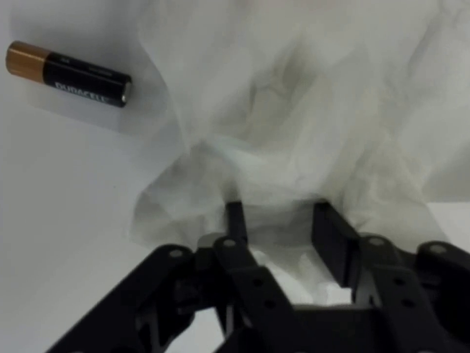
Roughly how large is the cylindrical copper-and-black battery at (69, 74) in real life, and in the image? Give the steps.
Actual size ≈ 4.8 cm
Edges: (6, 54), (129, 93)
Size in pixels = sqrt((129 - 6)^2 + (93 - 54)^2) = 129 px
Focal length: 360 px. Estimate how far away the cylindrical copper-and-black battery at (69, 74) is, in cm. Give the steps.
Depth = focal length * actual size / size in pixels = 360 * 4.8 / 129 = 13.4 cm
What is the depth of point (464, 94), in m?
0.14
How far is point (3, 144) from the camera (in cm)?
16.5
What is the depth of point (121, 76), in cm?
14.0
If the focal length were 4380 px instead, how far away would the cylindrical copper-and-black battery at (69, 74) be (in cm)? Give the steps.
Depth = focal length * actual size / size in pixels = 4380 * 4.8 / 129 = 163.0 cm
